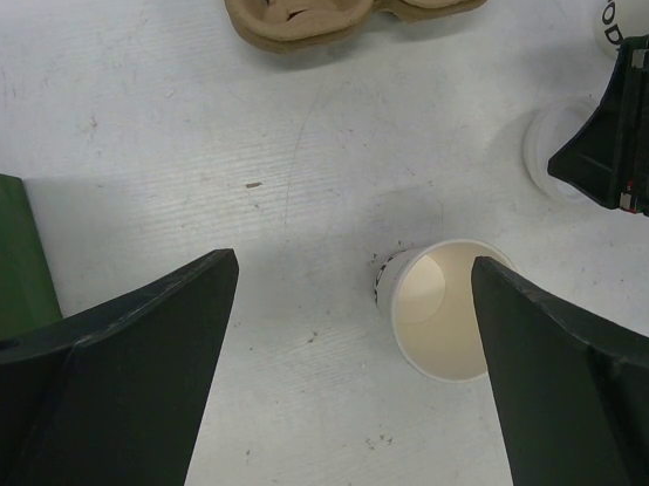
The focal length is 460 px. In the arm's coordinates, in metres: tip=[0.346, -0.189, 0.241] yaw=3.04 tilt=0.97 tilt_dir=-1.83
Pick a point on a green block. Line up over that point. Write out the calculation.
Green block: at (27, 307)
Going straight down, the gripper lands at: (301, 250)
Gap right in the picture ≈ -0.172 m
Gap up in the picture ≈ -0.036 m
Picture right, in the arm's axes = (cos(yaw), sin(yaw)) = (cos(3.04), sin(3.04)) = (-0.995, 0.101)
Picture up, in the arm's axes = (-sin(yaw), cos(yaw)) = (-0.101, -0.995)
Move = gap right × picture right + gap up × picture up = -0.172 × (-0.995, 0.101) + (-0.036) × (-0.101, -0.995) = (0.175, 0.018) m
Goal = tip + move = (0.346, -0.189) + (0.175, 0.018) = (0.521, -0.171) m
Distance to move = √(0.175² + 0.018²) = 0.176 m
Already lined up (within 0.02 m)? 0.176 ≥ 0.02, so no
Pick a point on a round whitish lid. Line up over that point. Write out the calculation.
Round whitish lid: at (559, 122)
Going straight down, the gripper lands at: (301, 250)
Gap right in the picture ≈ 0.225 m
Gap up in the picture ≈ 0.115 m
Picture right, in the arm's axes = (cos(yaw), sin(yaw)) = (cos(3.04), sin(3.04)) = (-0.995, 0.101)
Picture up, in the arm's axes = (-sin(yaw), cos(yaw)) = (-0.101, -0.995)
Move = gap right × picture right + gap up × picture up = 0.225 × (-0.995, 0.101) + 0.115 × (-0.101, -0.995) = (-0.235, -0.092) m
Goal = tip + move = (0.346, -0.189) + (-0.235, -0.092) = (0.111, -0.281) m
Distance to move = √((-0.235)² + (-0.092)²) = 0.252 m
Already lined up (within 0.02 m)? 0.252 ≥ 0.02, so no
